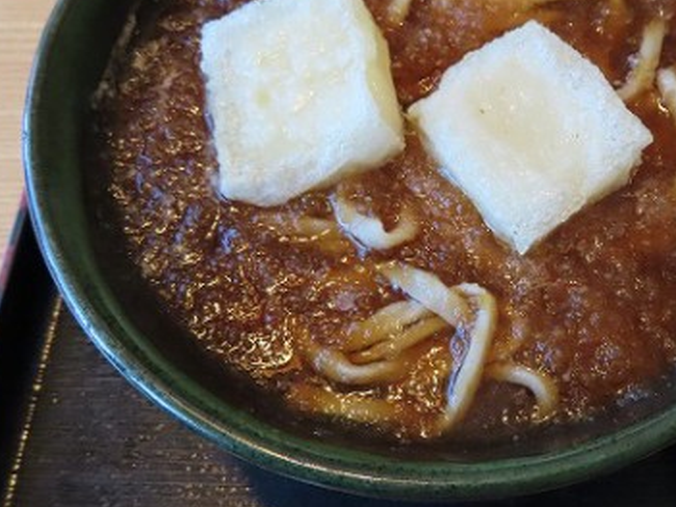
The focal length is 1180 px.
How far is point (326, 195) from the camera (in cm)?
29.5
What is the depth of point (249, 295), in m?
0.284
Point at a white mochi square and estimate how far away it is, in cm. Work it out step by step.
Location: (530, 133)
Endpoints: (436, 89), (626, 180)
Apparent size = sqrt((626 - 436)^2 + (180 - 89)^2) = 211 px
True size ≈ 5.3 cm
Distance from the camera = focal length * true size / apparent size = 1180 * 5.3 / 211 = 29.6 cm
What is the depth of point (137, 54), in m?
0.311
